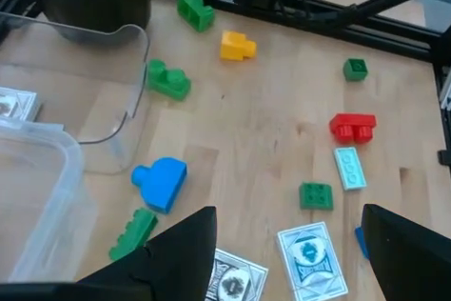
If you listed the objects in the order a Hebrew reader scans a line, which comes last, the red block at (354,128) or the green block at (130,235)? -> the green block
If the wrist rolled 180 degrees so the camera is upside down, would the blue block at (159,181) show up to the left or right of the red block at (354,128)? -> right
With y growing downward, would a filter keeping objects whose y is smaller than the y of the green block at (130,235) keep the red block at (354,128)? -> yes
